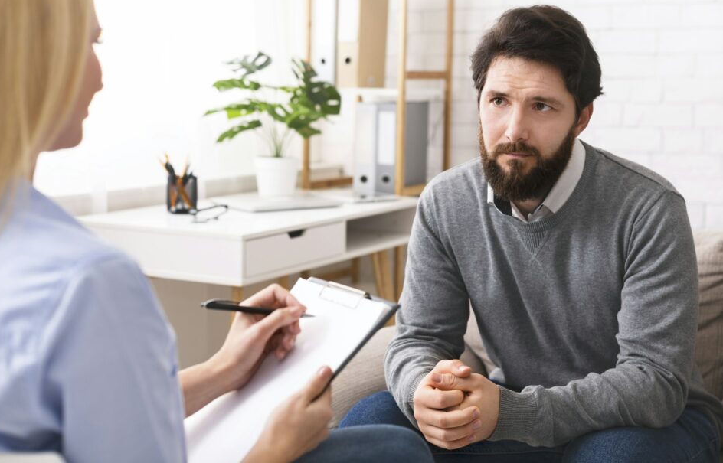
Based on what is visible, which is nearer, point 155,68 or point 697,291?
point 697,291

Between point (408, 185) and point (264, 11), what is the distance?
2.69 feet

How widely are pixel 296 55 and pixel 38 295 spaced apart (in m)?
2.96

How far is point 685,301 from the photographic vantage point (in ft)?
4.82

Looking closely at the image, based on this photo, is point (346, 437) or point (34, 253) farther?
point (346, 437)

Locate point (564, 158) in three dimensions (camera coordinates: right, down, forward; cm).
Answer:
(36, -13, 161)

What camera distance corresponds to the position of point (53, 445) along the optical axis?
75 centimetres

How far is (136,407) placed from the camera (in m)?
0.73

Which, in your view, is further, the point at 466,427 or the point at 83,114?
the point at 466,427

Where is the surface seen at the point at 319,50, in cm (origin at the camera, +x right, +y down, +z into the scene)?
(-15, -67, 336)

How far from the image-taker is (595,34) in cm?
326

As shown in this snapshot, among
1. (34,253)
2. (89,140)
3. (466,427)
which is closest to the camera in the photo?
(34,253)

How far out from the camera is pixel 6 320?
699mm

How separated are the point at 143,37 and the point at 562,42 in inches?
63.2

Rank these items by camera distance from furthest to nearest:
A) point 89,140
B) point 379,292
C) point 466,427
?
point 379,292 → point 89,140 → point 466,427

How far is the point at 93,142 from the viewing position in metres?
2.65

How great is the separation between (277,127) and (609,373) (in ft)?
7.24

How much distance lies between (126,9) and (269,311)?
5.81ft

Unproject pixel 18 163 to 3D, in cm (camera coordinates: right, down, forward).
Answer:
(-28, -5, 74)

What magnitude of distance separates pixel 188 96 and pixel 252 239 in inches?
32.8

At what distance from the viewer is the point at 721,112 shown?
307cm

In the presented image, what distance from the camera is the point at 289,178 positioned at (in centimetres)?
298

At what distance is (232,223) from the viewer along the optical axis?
2.53m
